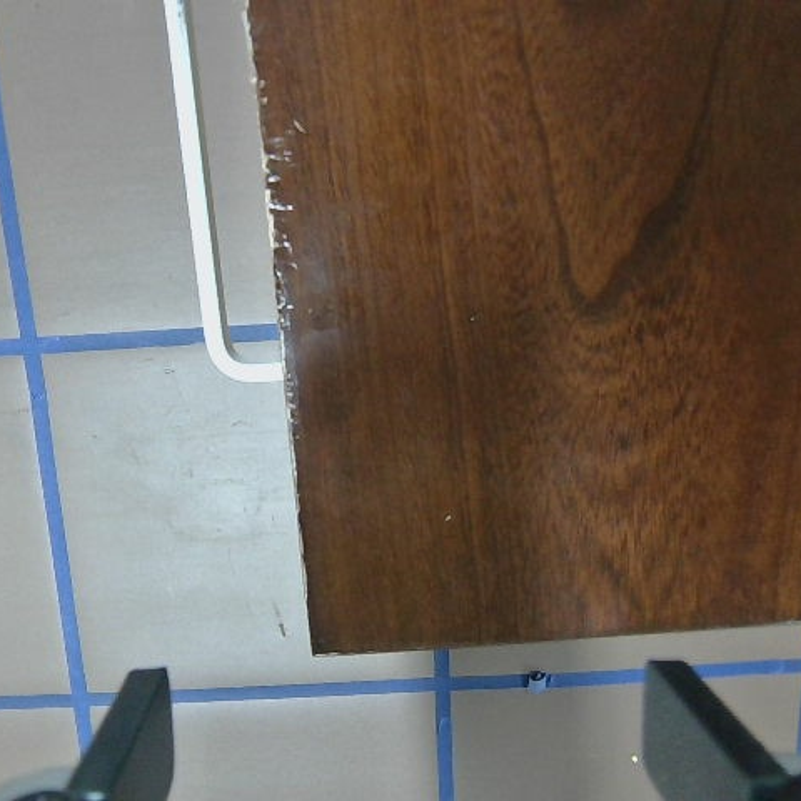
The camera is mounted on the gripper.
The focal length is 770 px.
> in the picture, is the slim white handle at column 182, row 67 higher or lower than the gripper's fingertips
Higher.
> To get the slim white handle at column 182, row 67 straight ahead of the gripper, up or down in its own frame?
Up.
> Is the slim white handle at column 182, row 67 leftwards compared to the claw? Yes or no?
Yes.
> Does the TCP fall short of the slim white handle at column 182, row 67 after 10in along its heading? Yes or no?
No.
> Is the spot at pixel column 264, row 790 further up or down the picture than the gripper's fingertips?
Down.
